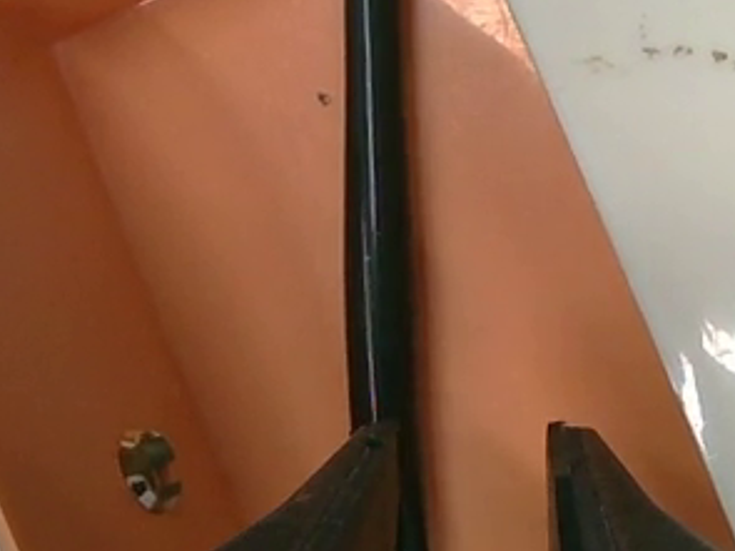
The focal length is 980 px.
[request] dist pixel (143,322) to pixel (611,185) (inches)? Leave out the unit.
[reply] 4.8
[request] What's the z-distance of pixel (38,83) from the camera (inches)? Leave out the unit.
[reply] 8.4
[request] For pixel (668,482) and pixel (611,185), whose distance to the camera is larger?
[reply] pixel (668,482)
